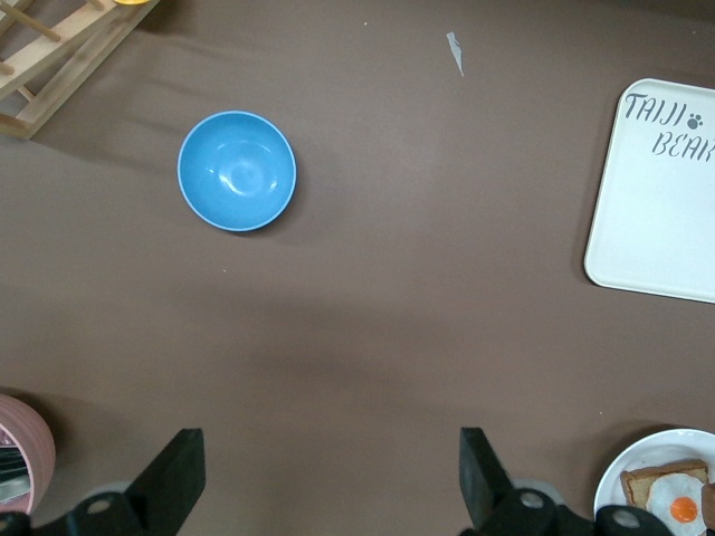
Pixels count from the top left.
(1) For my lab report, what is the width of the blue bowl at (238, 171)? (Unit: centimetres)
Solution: 13.5 centimetres
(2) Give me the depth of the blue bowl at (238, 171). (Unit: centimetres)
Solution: 52.8 centimetres
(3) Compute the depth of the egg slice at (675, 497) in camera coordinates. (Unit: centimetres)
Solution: 57.8 centimetres
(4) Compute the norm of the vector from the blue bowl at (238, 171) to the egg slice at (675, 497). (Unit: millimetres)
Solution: 715 millimetres
